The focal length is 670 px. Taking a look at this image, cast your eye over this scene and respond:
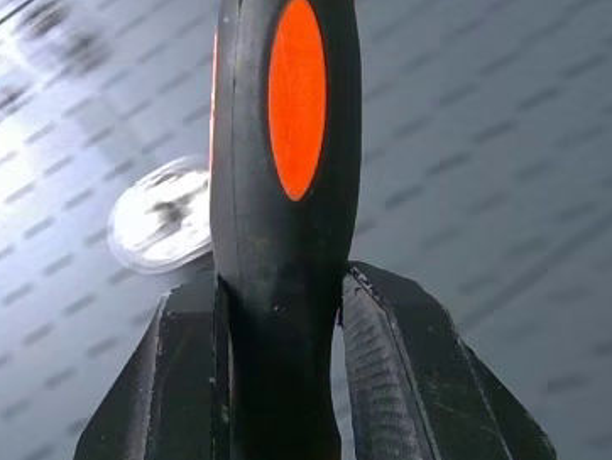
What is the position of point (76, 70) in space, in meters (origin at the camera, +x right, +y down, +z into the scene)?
(-0.124, -0.086, 0.348)

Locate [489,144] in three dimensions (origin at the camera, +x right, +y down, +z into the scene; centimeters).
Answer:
(7.9, -3.7, 30.3)

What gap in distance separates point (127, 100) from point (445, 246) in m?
0.173

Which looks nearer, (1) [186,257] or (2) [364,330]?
(2) [364,330]

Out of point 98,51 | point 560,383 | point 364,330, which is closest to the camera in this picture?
point 364,330

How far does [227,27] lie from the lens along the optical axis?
0.097 metres

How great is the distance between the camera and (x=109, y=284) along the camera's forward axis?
0.302 metres

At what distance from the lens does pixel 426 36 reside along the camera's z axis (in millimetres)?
327

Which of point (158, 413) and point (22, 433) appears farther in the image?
point (22, 433)

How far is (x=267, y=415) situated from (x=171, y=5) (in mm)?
306

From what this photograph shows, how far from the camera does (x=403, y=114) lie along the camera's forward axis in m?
0.314

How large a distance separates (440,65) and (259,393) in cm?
25.6

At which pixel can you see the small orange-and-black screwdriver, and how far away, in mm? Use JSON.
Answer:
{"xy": [283, 212], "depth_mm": 94}

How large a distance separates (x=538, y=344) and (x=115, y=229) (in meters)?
0.190

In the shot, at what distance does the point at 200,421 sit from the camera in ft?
0.215

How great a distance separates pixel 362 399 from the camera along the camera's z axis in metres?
0.089

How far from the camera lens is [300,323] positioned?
95 mm

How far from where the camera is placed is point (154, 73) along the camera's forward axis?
1.116 ft
